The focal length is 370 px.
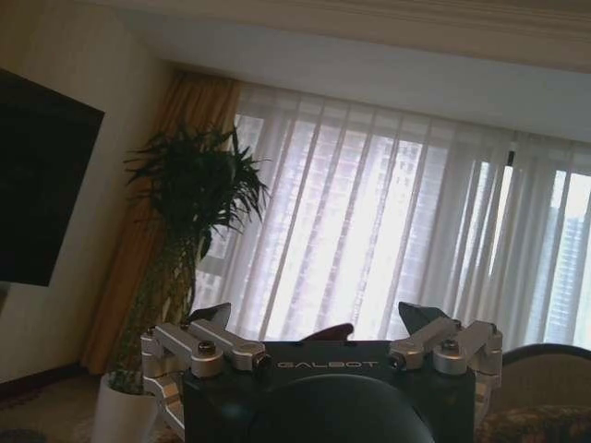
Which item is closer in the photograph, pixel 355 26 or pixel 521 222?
pixel 355 26

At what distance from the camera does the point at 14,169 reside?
1.645m

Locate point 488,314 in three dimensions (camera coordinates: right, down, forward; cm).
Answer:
(118.4, 55.1, 223.2)

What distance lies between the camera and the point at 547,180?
7.802ft

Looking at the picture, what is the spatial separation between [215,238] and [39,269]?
1092 mm

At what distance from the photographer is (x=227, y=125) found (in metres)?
2.558

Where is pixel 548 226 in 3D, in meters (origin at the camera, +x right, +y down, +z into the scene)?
(1.627, 0.010, 2.332)

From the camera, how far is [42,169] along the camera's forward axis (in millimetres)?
1714

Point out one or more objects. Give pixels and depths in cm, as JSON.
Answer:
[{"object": "tall green potted plant", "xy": [189, 240], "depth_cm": 188.4}]

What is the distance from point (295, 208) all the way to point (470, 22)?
4.749 ft

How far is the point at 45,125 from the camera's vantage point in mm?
1708

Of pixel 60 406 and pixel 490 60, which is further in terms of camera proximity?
pixel 60 406

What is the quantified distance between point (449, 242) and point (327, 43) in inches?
56.71

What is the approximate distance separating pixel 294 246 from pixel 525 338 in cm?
156.7

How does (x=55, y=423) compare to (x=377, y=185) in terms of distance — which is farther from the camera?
(x=377, y=185)

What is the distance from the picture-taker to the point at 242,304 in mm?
2497

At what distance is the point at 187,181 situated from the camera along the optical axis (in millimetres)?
1770

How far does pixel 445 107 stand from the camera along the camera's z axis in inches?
87.01
